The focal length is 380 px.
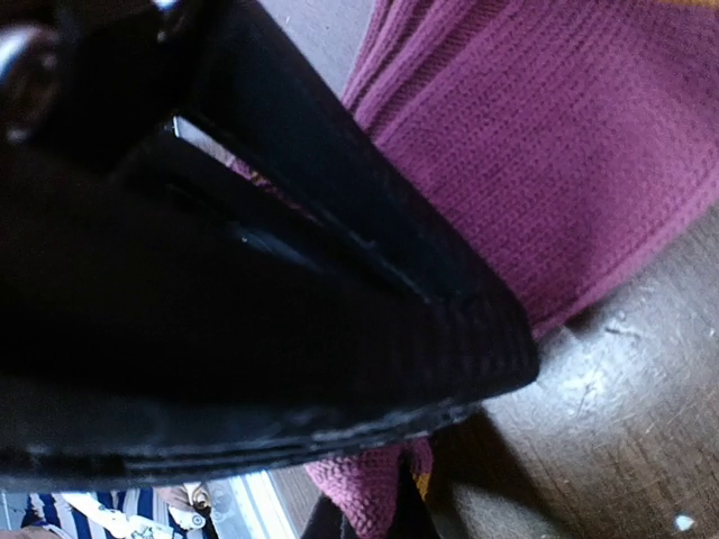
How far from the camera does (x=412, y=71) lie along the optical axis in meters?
0.069

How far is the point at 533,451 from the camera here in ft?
0.199

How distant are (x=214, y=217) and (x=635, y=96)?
0.221 ft

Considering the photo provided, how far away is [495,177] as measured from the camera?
0.197 ft

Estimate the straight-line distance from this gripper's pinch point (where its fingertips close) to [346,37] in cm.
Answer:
12.3

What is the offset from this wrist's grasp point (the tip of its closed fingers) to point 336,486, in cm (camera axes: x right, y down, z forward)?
(-0.7, -1.3, -2.9)

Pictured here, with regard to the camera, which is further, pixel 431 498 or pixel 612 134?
pixel 431 498

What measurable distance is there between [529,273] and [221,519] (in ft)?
1.809

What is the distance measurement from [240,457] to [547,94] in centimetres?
6.5

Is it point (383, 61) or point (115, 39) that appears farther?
point (383, 61)

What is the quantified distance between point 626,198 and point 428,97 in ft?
0.133

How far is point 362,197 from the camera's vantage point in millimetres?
49

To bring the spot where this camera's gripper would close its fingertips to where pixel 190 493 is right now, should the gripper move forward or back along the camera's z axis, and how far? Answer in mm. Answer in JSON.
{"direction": "forward", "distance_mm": 378}

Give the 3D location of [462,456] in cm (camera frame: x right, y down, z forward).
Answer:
(2.2, 4.2, 7.6)

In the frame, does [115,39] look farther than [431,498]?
No

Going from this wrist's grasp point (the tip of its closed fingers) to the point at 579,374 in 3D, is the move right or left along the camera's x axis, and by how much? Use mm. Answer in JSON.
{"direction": "right", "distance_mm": 33}

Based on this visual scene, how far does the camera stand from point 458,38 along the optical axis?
2.38 inches

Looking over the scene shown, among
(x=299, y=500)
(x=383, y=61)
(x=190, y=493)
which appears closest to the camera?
(x=383, y=61)

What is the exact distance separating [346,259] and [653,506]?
6.8 cm

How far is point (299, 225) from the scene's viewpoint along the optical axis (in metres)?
0.064

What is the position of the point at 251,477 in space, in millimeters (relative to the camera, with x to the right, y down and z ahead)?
(-81, 149, 233)

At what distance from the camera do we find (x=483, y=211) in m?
0.063

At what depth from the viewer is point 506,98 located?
0.056 m

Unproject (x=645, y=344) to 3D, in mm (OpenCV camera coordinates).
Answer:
(41, 11, 44)

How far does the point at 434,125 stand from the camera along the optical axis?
0.221 ft

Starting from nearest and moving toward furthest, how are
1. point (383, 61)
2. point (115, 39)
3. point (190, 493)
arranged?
point (115, 39), point (383, 61), point (190, 493)

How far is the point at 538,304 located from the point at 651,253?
2.1cm
